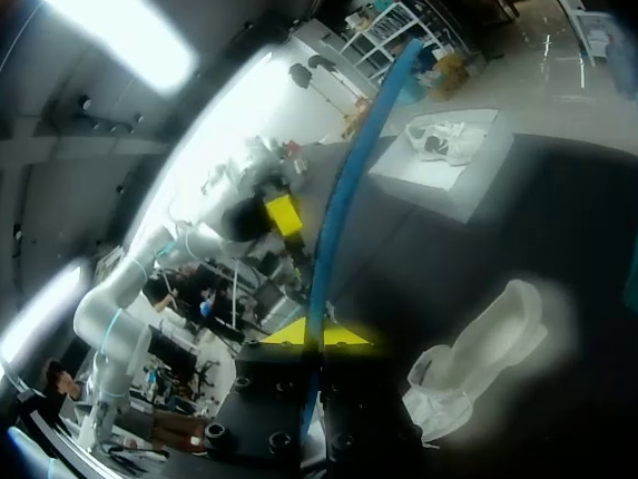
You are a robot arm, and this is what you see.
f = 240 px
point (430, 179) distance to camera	2 feet
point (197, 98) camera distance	11 feet
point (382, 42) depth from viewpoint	9 feet
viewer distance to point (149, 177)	11 feet
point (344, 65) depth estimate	13 feet
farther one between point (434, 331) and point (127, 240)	point (127, 240)
